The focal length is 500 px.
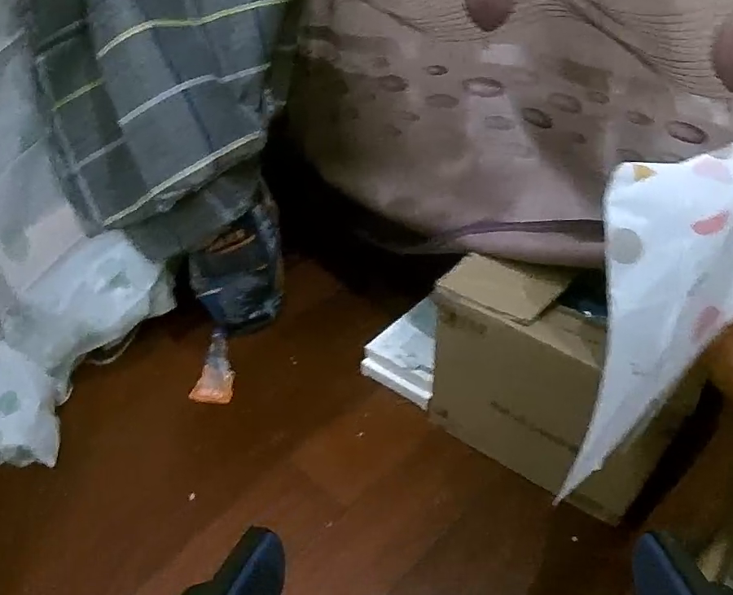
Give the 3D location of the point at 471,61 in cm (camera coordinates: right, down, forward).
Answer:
(11.1, -29.1, 55.3)

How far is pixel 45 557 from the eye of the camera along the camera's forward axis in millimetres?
539

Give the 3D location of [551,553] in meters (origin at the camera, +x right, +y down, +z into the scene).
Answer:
(0.217, 0.303, 0.513)

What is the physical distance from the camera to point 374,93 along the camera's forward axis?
2.139 ft

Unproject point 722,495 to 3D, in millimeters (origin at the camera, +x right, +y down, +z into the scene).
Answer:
(166, 88, 178)

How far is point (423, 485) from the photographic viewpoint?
60.8 cm

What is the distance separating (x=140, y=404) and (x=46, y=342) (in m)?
0.208

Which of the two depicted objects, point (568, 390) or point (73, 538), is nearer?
point (568, 390)

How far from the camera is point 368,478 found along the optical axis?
623 mm

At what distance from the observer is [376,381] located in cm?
75.8

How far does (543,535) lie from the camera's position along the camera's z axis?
53.3 centimetres

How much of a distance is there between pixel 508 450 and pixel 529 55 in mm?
485

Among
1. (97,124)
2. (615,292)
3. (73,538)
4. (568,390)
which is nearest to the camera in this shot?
(615,292)

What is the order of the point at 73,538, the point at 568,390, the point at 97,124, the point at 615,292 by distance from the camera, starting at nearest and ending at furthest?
the point at 615,292 → the point at 568,390 → the point at 73,538 → the point at 97,124

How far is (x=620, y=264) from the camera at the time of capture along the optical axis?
399mm

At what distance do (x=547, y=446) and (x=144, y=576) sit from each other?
1.751ft

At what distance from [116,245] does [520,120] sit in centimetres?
63.4

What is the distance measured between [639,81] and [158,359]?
2.689ft

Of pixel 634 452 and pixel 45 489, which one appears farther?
pixel 45 489

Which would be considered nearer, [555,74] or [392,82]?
[555,74]

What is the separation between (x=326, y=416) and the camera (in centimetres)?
70.9

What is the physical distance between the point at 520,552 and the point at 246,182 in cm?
62.2

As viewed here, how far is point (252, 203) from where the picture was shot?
2.434ft
